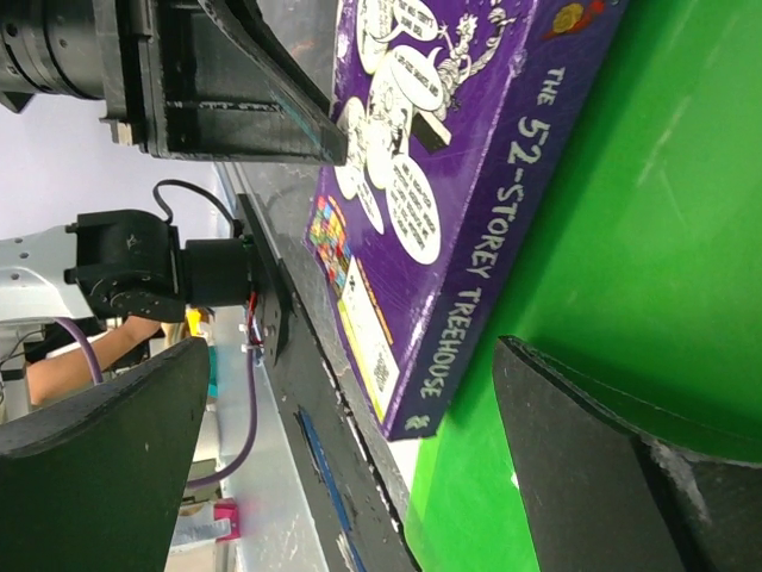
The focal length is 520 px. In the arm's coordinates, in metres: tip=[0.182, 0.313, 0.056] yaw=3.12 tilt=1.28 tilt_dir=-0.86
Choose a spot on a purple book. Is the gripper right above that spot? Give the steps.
Purple book: at (464, 76)
Where the gripper would land: (416, 339)
Gap right in the image: about 0.023 m
Gap up in the image: about 0.072 m
Image right, in the arm's axes = (cos(yaw), sin(yaw)) = (cos(3.12), sin(3.12)) = (-1.000, 0.022)
Image up, in the arm's axes = (-sin(yaw), cos(yaw)) = (-0.022, -1.000)
Move = gap right * image right + gap up * image up = 0.023 * (-1.000, 0.022) + 0.072 * (-0.022, -1.000) = (-0.025, -0.071) m
New position = tip + move = (0.182, 0.313) + (-0.025, -0.071) = (0.157, 0.242) m
Distance to move = sqrt((-0.025)^2 + (-0.071)^2) = 0.075 m
Lined up (within 0.02 m)? 0.075 >= 0.02, so no
